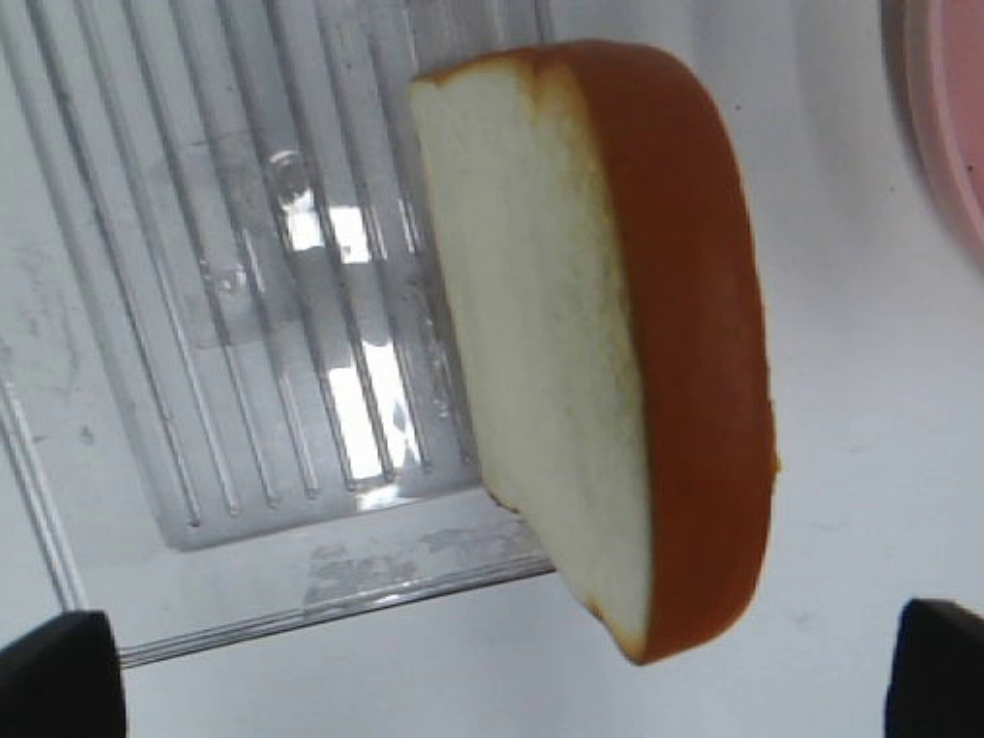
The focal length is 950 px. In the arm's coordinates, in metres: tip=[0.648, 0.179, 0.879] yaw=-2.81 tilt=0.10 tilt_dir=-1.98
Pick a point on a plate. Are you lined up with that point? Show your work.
Plate: pixel (971, 53)
Where the gripper would land: (462, 392)
Offset right in the picture ≈ 0.127 m
Offset up in the picture ≈ 0.087 m
Picture right, in the arm's axes = (cos(yaw), sin(yaw)) = (cos(-2.81), sin(-2.81)) = (-0.946, -0.326)
Picture up, in the arm's axes = (-sin(yaw), cos(yaw)) = (0.326, -0.946)
Move = offset right × picture right + offset up × picture up = 0.127 × (-0.946, -0.326) + 0.087 × (0.326, -0.946) = (-0.092, -0.124) m
New position = tip + move = (0.648, 0.179) + (-0.092, -0.124) = (0.556, 0.055) m
Distance to move = √((-0.092)² + (-0.124)²) = 0.154 m
Lined up (within 0.02 m)? 0.154 ≥ 0.02, so no
